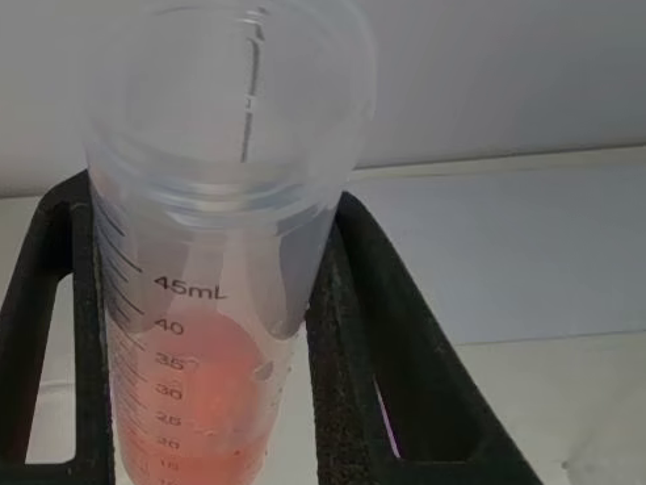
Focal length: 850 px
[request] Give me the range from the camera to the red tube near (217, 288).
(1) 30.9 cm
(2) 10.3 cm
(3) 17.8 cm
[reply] 2
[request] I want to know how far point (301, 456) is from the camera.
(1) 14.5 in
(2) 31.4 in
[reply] 1
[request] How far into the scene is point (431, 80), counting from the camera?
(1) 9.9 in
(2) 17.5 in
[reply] 2
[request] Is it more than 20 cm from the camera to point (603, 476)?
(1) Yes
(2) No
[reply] 1
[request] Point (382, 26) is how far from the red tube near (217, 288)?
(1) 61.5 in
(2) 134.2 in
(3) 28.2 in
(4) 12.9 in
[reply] 4
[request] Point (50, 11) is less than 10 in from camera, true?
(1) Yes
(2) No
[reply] 2
